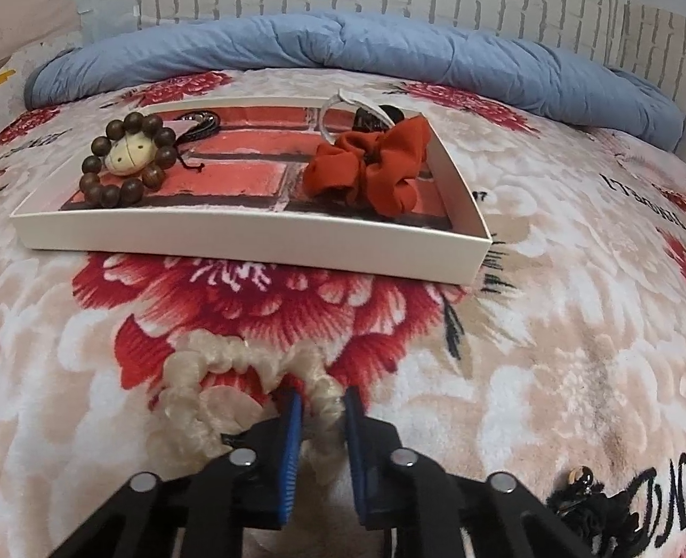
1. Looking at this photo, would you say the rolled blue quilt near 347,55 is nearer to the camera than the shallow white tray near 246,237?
No.
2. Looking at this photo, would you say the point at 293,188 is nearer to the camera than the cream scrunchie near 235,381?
No.
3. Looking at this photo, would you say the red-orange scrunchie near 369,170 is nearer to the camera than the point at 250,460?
No.
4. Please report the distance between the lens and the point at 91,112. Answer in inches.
18.3 in.
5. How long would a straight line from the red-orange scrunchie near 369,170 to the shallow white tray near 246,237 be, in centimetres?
8.2 cm.
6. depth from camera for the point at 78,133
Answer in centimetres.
36.7 cm.
